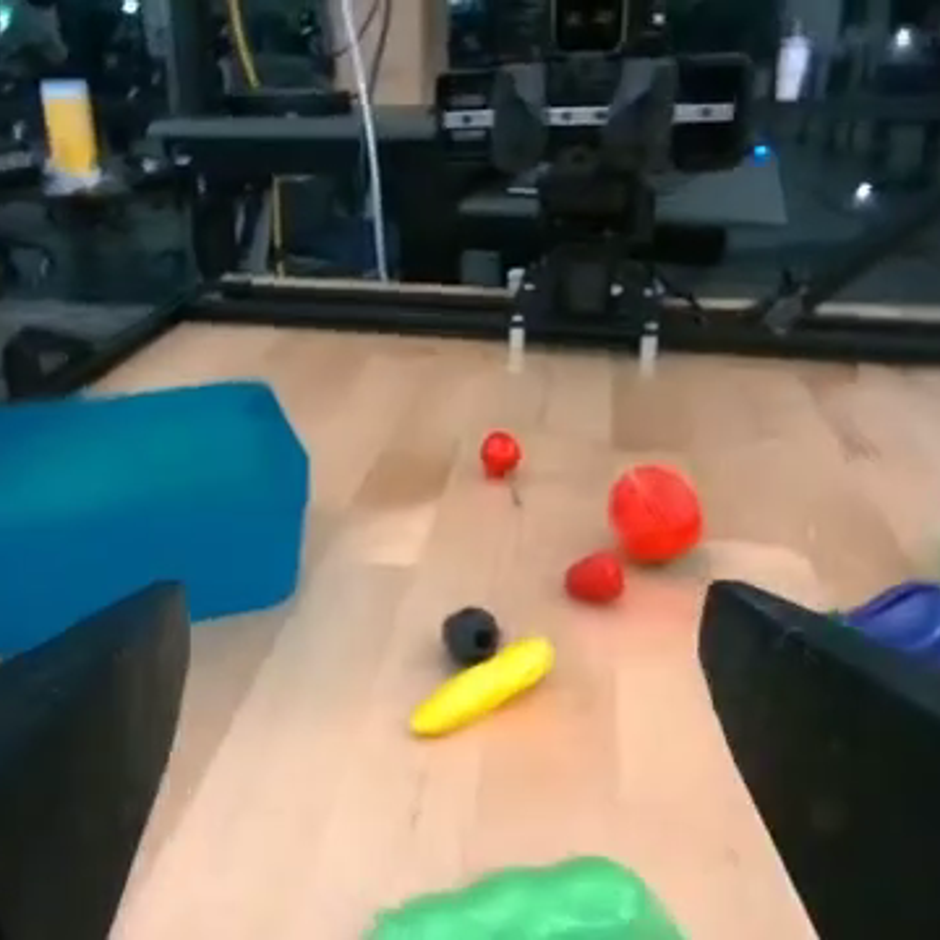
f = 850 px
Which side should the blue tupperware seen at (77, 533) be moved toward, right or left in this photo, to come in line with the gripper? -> right
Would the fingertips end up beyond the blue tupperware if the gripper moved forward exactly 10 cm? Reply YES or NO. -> NO
